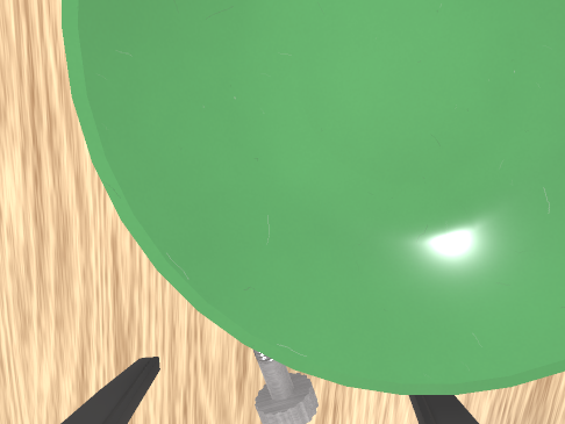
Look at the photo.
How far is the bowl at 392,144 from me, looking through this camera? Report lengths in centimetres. 11.9
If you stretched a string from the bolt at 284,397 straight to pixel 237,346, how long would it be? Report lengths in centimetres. 2.3
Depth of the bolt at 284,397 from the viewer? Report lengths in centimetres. 13.1
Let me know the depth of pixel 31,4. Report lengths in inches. 4.8
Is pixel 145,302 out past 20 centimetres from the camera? No
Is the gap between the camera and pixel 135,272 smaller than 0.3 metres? Yes
